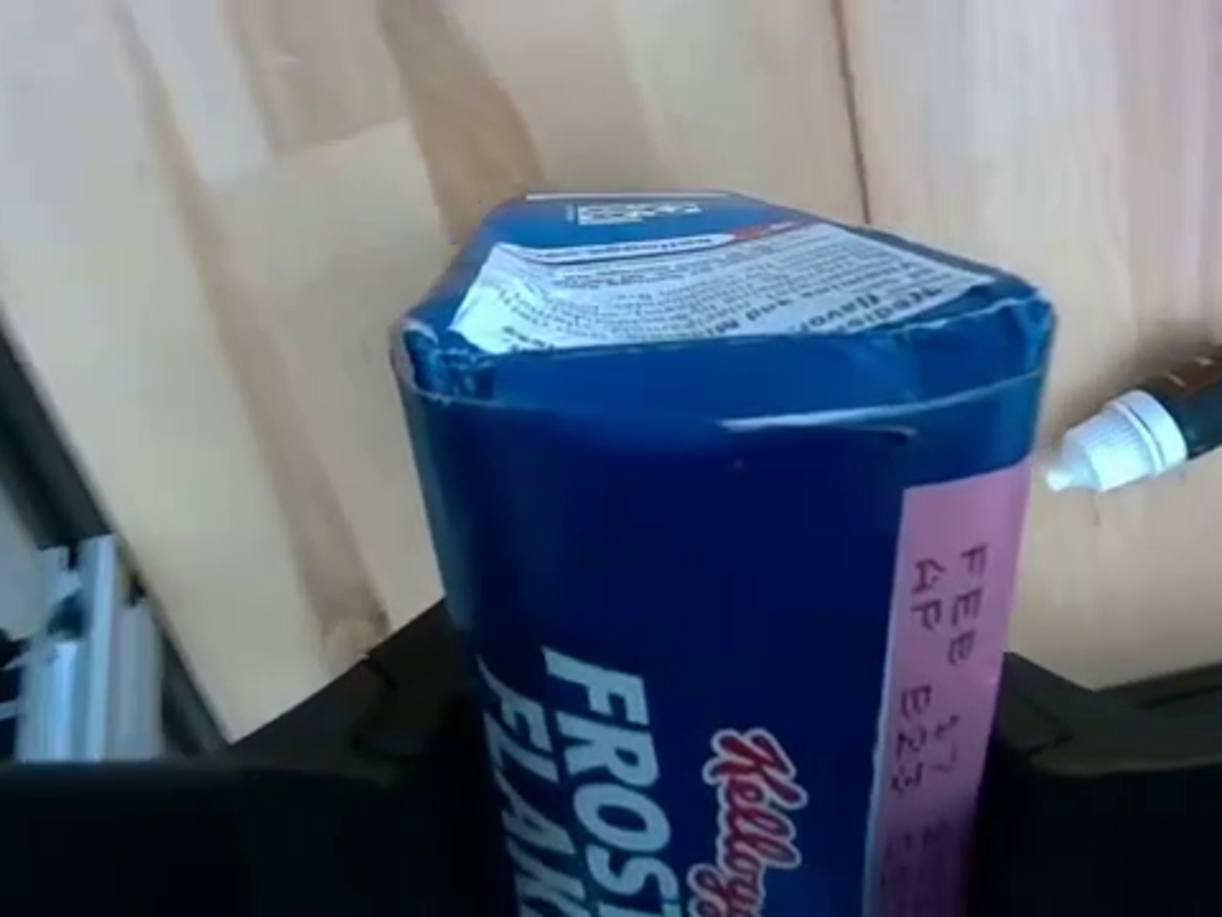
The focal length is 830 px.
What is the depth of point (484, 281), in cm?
6.9
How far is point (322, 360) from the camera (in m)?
0.178
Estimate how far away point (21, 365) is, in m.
0.180
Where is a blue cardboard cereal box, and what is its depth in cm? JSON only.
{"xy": [721, 548], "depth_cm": 5.2}
